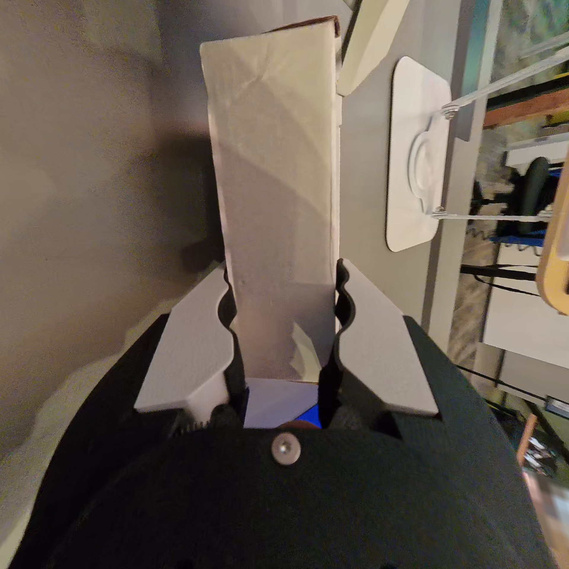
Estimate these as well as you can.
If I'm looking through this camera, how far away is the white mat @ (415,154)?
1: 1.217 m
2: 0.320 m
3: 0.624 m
2

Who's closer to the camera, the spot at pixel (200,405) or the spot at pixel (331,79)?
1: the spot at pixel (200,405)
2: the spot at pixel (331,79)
1

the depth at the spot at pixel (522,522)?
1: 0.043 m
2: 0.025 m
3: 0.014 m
1

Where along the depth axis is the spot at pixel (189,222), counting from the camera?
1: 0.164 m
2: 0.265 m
1

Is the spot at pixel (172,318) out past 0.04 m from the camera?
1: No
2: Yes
2

